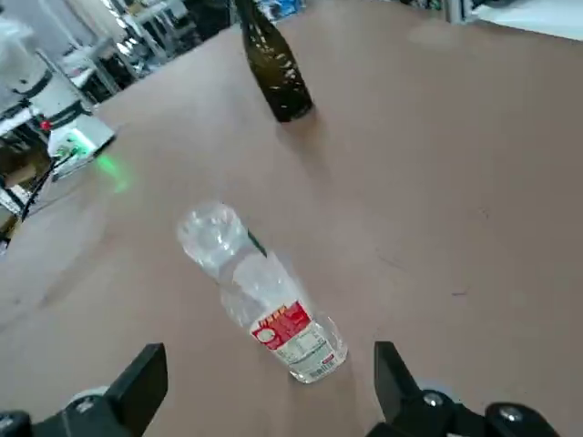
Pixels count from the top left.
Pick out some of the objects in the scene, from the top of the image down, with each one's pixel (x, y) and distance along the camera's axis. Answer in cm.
1. dark green glass bottle: [273, 66], 64.5 cm
2. clear plastic bottle: [263, 297], 25.6 cm

